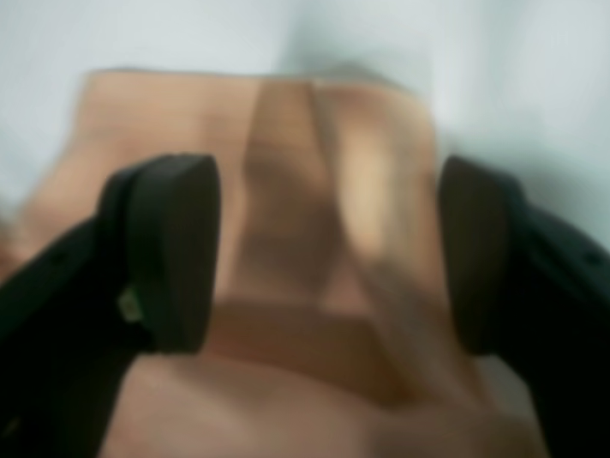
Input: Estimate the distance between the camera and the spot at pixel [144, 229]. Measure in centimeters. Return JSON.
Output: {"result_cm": 8.0}
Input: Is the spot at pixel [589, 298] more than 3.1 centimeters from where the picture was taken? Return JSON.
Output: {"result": true}
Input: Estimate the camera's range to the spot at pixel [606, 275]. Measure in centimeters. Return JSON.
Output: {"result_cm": 6.7}
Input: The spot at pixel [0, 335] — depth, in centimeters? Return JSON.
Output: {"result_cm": 6.3}
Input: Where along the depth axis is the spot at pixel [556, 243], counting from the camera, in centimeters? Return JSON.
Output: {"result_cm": 7.4}
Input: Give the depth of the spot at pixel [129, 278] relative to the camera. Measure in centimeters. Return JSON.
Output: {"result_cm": 8.3}
